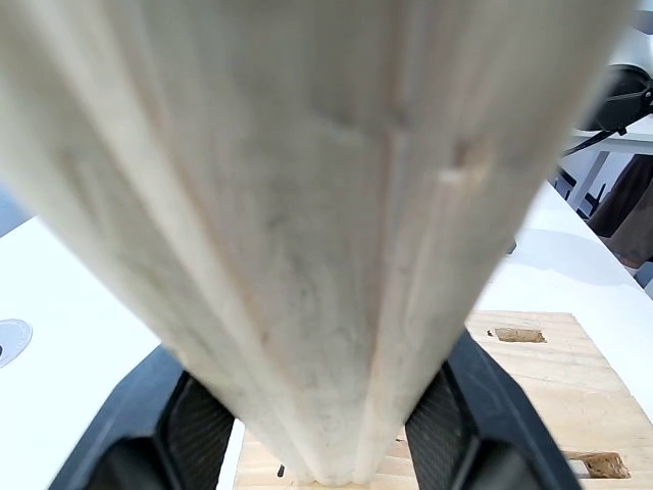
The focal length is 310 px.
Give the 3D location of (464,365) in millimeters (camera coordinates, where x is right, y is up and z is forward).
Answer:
(29, -21, 65)

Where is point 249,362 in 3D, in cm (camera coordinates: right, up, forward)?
(-1.4, -1.8, 5.7)

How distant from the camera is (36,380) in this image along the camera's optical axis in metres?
0.26

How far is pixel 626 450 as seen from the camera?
0.16m

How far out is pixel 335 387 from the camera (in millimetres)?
61

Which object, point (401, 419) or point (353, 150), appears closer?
point (353, 150)

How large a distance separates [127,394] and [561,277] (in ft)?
1.32

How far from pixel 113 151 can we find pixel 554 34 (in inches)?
1.95

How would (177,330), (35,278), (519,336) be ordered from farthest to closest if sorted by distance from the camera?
(35,278), (519,336), (177,330)

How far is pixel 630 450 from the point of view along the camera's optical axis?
0.16m

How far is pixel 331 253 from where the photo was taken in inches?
1.73

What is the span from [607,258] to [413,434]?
0.42 meters

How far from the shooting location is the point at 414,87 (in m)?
0.04

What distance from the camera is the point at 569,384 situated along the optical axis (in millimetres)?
196

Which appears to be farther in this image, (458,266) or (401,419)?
(401,419)

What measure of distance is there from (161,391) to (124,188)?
4.1 centimetres

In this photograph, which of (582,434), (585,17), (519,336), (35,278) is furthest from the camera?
(35,278)

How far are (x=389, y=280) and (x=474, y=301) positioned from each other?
1.7cm

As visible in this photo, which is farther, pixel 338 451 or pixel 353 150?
pixel 338 451

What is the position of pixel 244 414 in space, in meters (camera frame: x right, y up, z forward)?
(-0.019, -0.034, 0.072)

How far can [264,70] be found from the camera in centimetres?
3.3

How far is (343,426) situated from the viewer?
0.07 m

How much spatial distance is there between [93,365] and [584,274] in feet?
1.63
